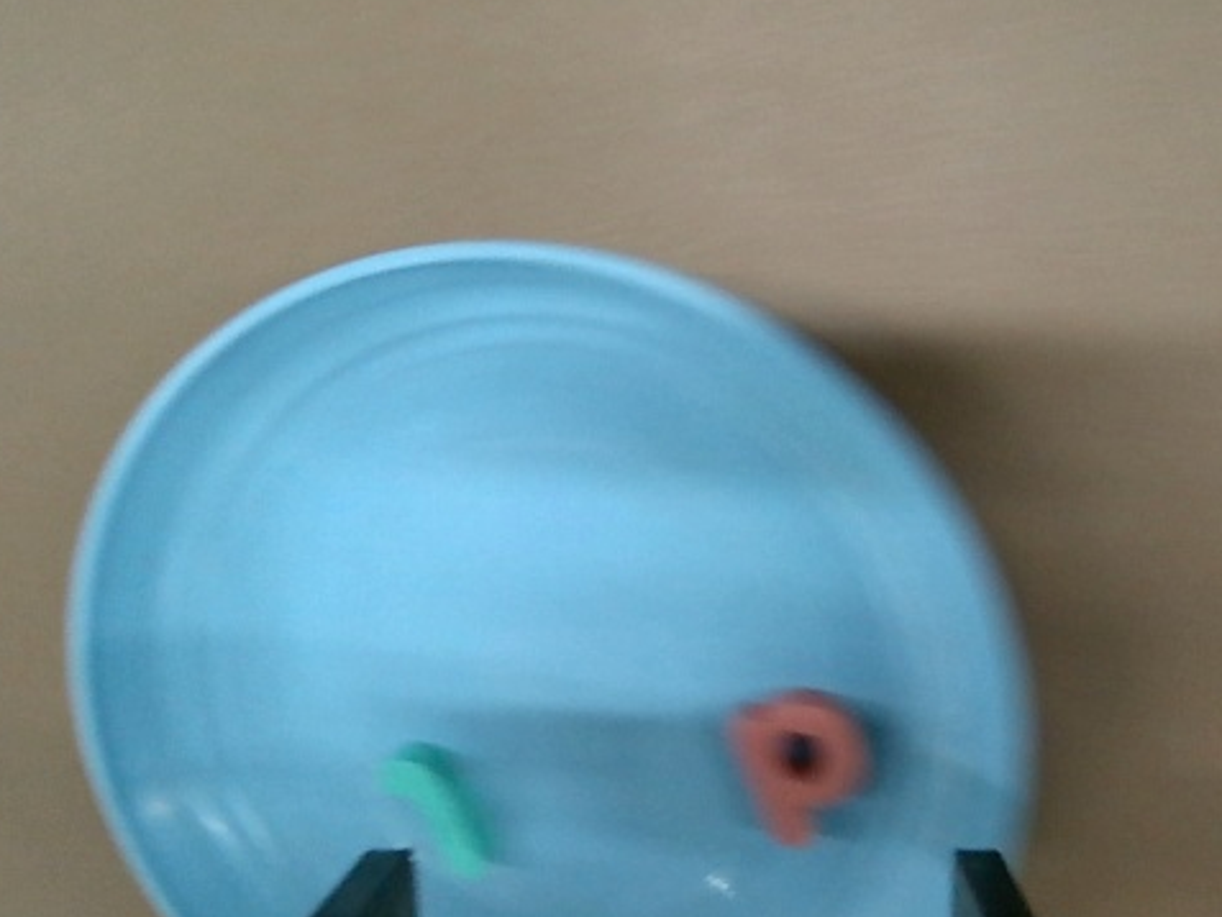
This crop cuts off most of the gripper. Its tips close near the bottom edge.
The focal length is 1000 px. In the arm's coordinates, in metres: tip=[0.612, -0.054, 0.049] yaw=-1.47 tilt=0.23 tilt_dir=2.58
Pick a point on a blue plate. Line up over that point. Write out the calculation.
Blue plate: pixel (516, 505)
Going straight down, the gripper lands at: (732, 734)
Error right in the picture ≈ -0.045 m
Error up in the picture ≈ 0.049 m
Picture right, in the arm's axes = (cos(yaw), sin(yaw)) = (cos(-1.47), sin(-1.47)) = (0.101, -0.995)
Picture up, in the arm's axes = (-sin(yaw), cos(yaw)) = (0.995, 0.101)
Move = error right · picture right + error up · picture up = -0.045 · (0.101, -0.995) + 0.049 · (0.995, 0.101) = (0.044, 0.050) m
Goal = tip + move = (0.612, -0.054) + (0.044, 0.050) = (0.656, -0.004) m
Length of the move = √(0.044² + 0.050²) = 0.067 m
Lined up before the move (within 0.02 m)? 0.067 ≥ 0.02, so no
